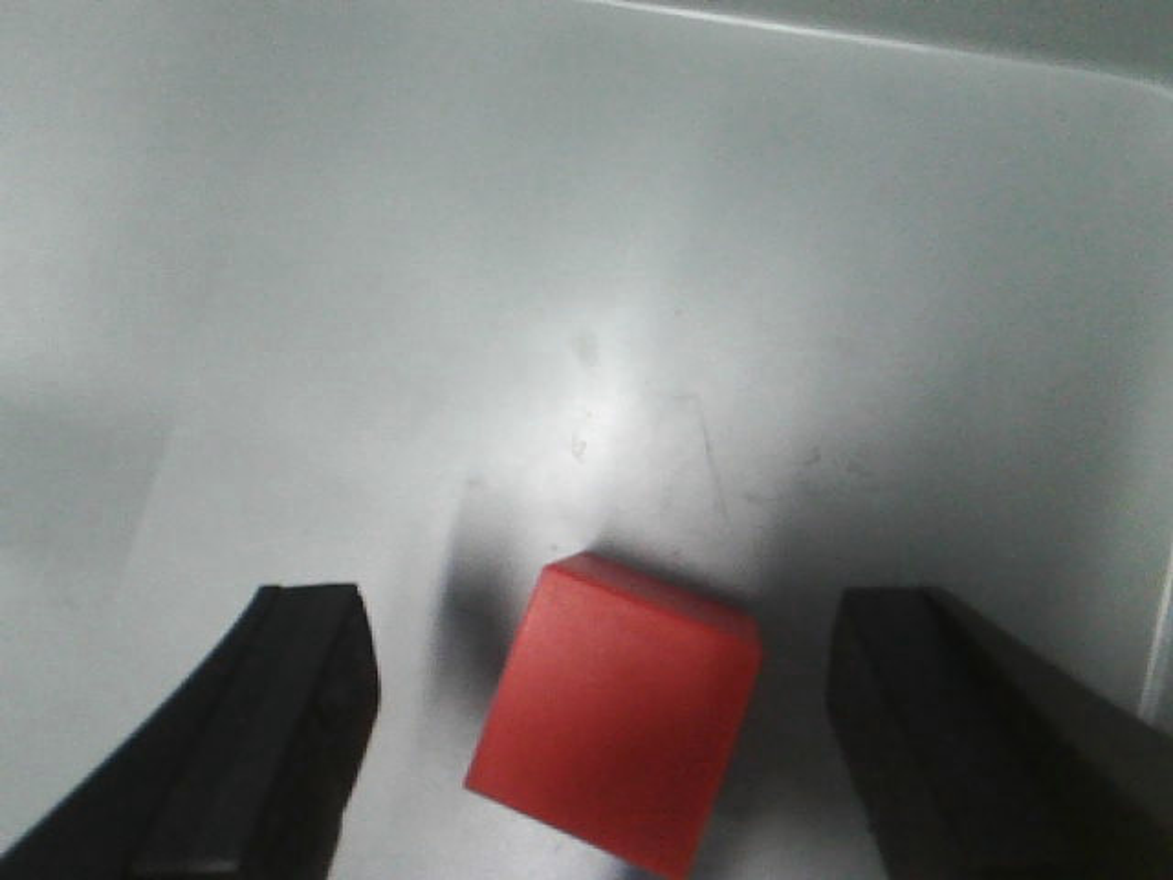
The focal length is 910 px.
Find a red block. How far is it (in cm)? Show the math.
Position in the image: (609, 734)
Edges: (505, 671), (729, 752)
Size in pixels = √((729 - 505)² + (752 - 671)²) = 238 px
True size ≈ 3.2 cm
Depth = focal length · true size / size in pixels = 910 · 3.2 / 238 = 12.2 cm
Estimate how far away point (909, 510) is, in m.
0.154
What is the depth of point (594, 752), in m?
0.124
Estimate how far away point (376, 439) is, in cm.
17.5
